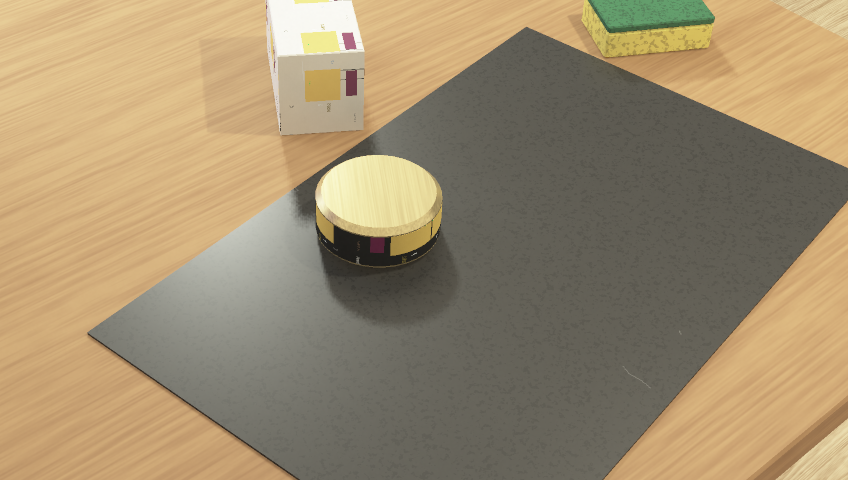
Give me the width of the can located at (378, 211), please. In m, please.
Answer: 0.083
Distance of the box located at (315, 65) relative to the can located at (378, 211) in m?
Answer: 0.143
